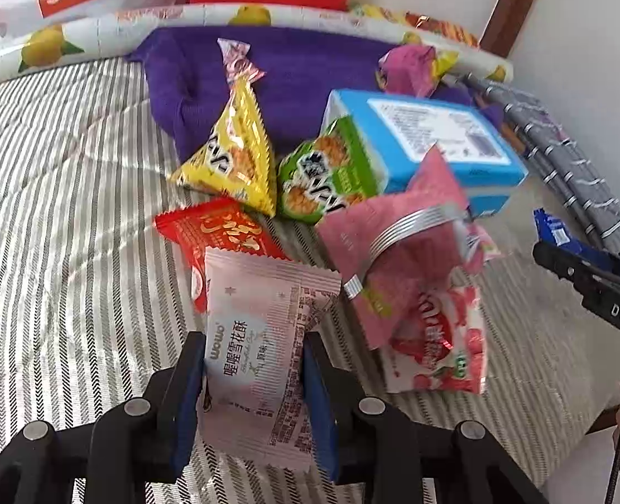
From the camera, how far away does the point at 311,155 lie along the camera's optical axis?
18.4cm

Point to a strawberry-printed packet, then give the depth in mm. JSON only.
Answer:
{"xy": [439, 346], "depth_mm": 171}

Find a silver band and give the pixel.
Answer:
(407, 224)

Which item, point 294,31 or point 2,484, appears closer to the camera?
point 2,484

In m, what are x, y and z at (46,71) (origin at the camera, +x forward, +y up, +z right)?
(0.276, 0.222, -0.302)

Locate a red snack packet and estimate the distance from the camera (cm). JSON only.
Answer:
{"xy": [214, 230], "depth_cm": 17.4}

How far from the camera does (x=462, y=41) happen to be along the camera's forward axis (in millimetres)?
563

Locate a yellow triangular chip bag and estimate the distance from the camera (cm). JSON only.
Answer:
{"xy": [234, 154], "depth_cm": 17.0}

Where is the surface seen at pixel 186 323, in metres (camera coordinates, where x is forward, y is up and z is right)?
(0.162, -0.036, -0.062)

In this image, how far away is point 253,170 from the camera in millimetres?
170

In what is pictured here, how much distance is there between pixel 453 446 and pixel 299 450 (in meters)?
0.06

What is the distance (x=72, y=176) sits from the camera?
0.654 ft

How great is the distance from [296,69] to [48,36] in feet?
0.96

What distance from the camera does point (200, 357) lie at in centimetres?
9.8

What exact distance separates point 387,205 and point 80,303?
0.17 m

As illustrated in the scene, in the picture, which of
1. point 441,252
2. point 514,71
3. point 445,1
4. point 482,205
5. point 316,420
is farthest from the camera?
point 514,71

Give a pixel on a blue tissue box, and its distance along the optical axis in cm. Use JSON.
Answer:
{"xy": [438, 137], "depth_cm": 22.0}

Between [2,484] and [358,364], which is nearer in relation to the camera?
[2,484]

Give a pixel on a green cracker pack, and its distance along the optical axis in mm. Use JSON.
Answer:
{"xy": [323, 177], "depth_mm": 192}

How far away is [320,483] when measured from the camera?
0.13 metres

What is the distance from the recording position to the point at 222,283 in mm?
115

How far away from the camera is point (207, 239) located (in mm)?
169

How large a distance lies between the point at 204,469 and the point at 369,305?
111mm
